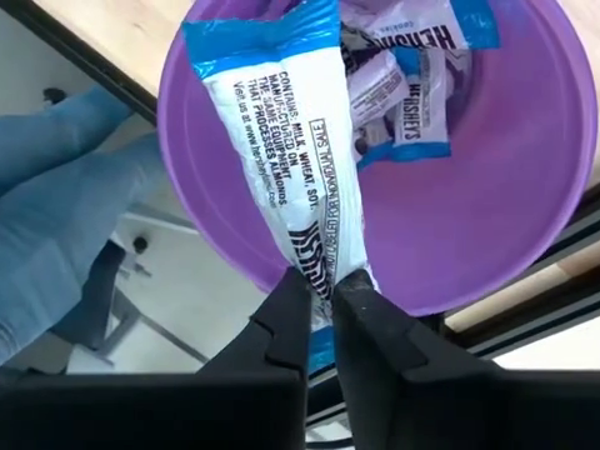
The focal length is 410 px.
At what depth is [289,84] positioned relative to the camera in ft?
0.27

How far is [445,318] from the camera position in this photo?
1.021ft

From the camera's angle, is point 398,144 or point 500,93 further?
point 398,144

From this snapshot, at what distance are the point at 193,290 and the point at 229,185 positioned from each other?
1.63 metres

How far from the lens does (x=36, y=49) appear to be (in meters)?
1.23

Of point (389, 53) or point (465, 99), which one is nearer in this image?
point (389, 53)

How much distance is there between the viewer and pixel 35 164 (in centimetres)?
66.4

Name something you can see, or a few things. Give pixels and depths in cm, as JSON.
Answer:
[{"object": "purple basket", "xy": [519, 238], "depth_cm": 14.4}]

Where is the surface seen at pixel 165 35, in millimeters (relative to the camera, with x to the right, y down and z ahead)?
(-83, -117, 246)

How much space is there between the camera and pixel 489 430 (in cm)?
3.7

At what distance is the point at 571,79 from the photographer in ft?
0.35

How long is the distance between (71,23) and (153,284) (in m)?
1.65

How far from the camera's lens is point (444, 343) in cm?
6.6

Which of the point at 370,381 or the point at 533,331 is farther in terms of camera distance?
the point at 533,331

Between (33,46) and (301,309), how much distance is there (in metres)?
1.53

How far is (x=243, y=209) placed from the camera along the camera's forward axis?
0.599 feet

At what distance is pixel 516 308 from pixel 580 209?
90mm

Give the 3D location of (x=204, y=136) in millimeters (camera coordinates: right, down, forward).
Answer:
(-39, -36, 165)
